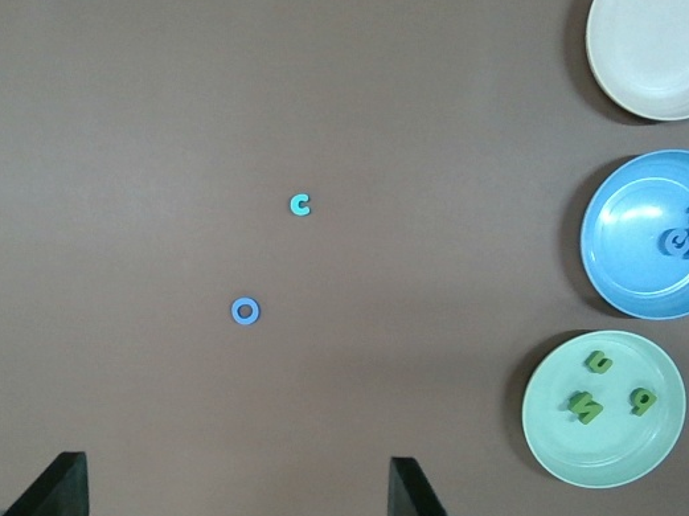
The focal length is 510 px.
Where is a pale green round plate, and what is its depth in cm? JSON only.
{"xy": [608, 450], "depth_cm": 64.3}
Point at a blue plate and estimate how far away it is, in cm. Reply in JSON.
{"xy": [635, 228], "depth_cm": 61.4}
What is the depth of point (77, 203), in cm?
61.1
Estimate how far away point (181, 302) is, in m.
0.62
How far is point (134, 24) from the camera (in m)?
0.59
